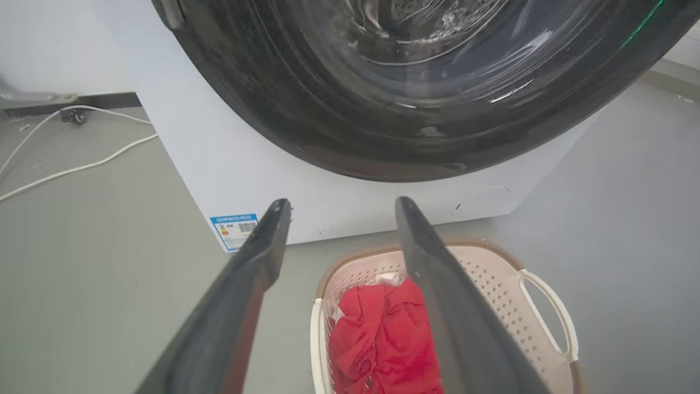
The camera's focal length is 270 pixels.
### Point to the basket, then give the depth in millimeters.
(497, 283), 421 millimeters

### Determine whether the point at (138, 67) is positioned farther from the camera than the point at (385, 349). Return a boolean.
False

